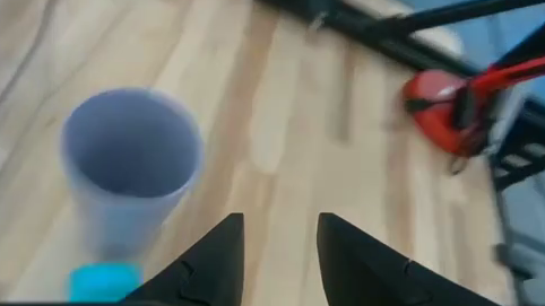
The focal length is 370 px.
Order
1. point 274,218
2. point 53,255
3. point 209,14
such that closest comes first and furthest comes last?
point 53,255
point 274,218
point 209,14

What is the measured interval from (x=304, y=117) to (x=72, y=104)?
256 mm

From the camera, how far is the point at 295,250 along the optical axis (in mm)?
352

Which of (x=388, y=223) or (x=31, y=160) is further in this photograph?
(x=388, y=223)

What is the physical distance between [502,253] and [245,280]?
0.342m

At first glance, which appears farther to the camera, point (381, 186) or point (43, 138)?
point (381, 186)

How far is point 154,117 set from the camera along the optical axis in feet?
0.760

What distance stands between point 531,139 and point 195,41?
621mm

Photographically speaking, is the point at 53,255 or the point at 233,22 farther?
the point at 233,22

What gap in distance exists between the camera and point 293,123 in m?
0.440

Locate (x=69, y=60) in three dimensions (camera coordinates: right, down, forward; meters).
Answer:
(-0.204, -0.093, 0.359)

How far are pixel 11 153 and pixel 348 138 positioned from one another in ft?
1.173

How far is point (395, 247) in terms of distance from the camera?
1.328 ft

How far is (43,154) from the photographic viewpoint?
301mm

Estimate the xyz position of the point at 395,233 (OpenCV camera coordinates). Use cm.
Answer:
(13.7, 9.0, 41.5)

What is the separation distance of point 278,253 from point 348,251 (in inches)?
10.71

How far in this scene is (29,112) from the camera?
314 mm

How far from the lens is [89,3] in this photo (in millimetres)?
408

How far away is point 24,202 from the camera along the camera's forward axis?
27.5 cm

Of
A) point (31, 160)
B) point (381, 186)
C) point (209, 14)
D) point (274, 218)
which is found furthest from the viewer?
point (209, 14)

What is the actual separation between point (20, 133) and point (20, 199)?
0.061 meters

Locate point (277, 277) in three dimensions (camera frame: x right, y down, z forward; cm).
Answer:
(0.4, 11.3, 33.1)

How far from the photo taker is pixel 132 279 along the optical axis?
24.2 centimetres
